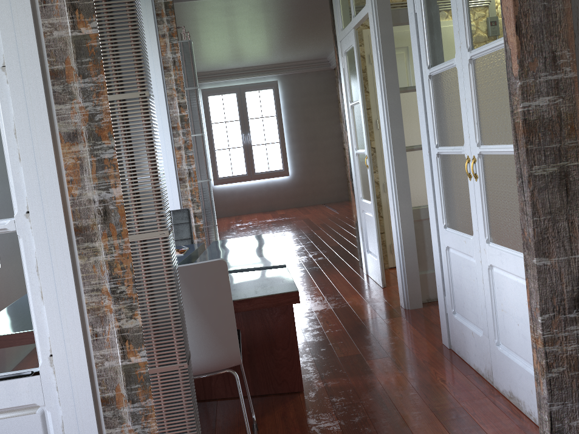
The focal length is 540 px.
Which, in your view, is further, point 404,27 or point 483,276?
point 404,27

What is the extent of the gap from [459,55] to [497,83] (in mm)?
350

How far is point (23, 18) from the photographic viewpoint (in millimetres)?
1467

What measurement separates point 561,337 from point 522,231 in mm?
333

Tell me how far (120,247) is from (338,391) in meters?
1.70

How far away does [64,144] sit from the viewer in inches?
59.4

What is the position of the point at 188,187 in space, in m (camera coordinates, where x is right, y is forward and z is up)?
(-0.88, 4.64, 0.26)

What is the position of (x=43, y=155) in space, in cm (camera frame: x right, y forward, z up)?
(-70, 152, 17)

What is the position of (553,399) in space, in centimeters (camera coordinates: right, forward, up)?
(79, 166, -55)

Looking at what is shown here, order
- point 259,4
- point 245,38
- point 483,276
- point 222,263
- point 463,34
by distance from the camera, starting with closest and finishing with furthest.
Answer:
point 222,263, point 463,34, point 483,276, point 259,4, point 245,38

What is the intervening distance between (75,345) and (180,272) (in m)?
0.45

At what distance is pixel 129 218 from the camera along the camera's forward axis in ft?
5.01

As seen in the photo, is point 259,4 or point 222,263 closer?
point 222,263

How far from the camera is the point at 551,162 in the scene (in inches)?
62.0

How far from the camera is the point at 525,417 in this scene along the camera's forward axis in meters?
2.39

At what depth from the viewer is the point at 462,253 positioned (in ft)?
9.43

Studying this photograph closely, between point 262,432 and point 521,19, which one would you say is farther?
point 262,432

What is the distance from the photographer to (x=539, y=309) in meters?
1.62

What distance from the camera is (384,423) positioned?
8.14 feet

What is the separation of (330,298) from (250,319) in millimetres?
1767

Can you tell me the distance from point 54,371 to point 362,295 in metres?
3.18

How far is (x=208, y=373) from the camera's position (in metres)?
2.17

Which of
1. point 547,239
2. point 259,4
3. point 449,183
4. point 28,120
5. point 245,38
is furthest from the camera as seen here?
point 245,38
